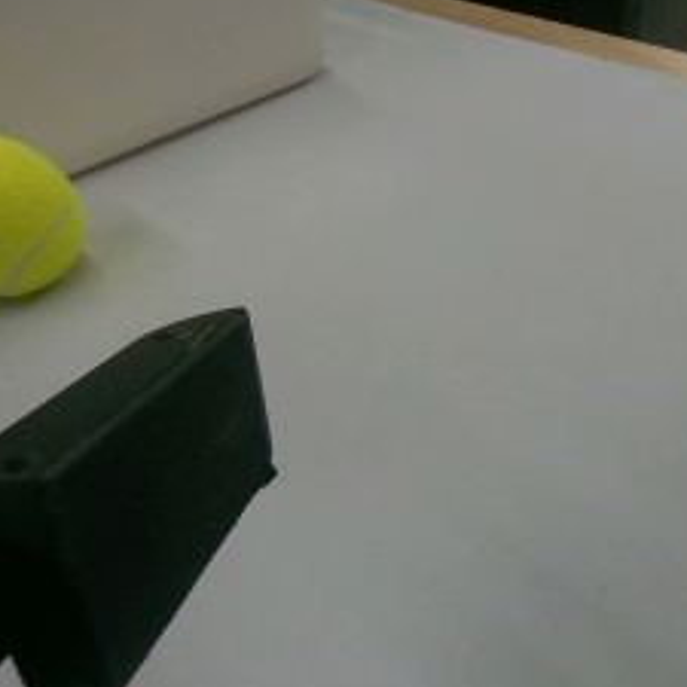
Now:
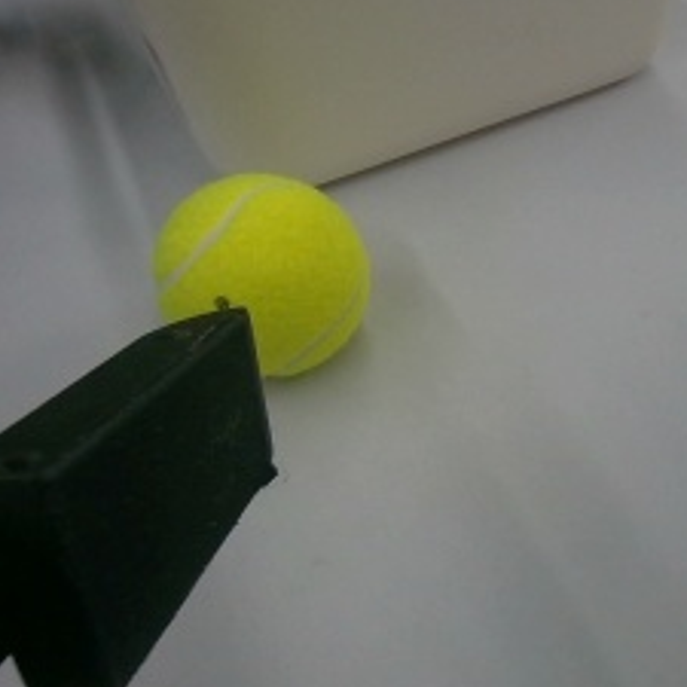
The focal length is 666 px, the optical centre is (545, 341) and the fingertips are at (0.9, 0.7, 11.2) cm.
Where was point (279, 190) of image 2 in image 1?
out of view
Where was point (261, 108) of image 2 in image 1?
out of view
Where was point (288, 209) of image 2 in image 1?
out of view
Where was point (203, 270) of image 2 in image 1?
out of view
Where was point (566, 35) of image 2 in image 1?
[237, 40]
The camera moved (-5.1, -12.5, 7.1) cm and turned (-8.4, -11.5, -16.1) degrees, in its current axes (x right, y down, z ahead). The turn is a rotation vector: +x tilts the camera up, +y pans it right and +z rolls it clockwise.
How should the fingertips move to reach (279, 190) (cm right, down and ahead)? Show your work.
Match in image 1: out of view, so can't triangulate
Depth ≈ 20.5 cm
Right of the camera = (x - centre x) × depth / focal length = (279 - 545) × 20.5 / 666 = -8.2 cm
Down from the camera = (y - centre y) × depth / focal length = (190 - 341) × 20.5 / 666 = -4.6 cm
From the fingertips = (right, down, depth) - fingertips = (-8.2, -4.6, 20.5) - (0.9, 0.7, 11.2) = (-9.1, -5.3, 9.3) cm
Between the fingers? no
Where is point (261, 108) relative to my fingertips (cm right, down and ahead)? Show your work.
Match in image 1: out of view, so can't triangulate
Depth ≈ 25.8 cm
Right of the camera = (x - centre x) × depth / focal length = (261 - 545) × 25.8 / 666 = -11.0 cm
Down from the camera = (y - centre y) × depth / focal length = (108 - 341) × 25.8 / 666 = -9.0 cm
From the fingertips = (right, down, depth) - fingertips = (-11.0, -9.0, 25.8) - (0.9, 0.7, 11.2) = (-11.9, -9.7, 14.6) cm
Between the fingers? no
